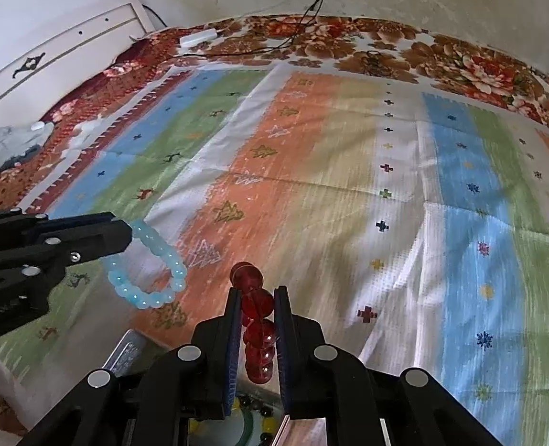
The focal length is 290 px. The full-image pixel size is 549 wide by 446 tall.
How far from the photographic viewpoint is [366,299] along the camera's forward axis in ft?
0.917

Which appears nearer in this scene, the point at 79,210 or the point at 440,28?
the point at 79,210

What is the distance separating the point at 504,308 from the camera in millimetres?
247

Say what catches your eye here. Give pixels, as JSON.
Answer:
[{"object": "red bead bracelet", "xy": [258, 331]}]

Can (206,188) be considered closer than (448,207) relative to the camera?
No

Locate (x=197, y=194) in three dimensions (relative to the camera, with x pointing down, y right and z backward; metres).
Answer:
(-0.039, -0.107, -0.397)

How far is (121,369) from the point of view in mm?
192

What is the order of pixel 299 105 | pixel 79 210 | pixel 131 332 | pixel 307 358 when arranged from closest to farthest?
1. pixel 307 358
2. pixel 131 332
3. pixel 79 210
4. pixel 299 105

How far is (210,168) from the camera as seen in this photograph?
43.5 centimetres

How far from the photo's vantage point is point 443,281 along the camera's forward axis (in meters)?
0.281

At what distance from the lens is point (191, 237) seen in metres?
0.348

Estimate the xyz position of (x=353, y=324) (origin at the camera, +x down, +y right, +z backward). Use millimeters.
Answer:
(97, 76, -263)

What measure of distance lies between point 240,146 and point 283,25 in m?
0.693

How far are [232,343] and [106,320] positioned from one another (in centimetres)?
26.2

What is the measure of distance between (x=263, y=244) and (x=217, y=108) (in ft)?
1.192

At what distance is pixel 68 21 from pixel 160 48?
41.8cm

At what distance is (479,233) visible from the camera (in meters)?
0.312

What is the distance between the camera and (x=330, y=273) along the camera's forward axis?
0.998ft
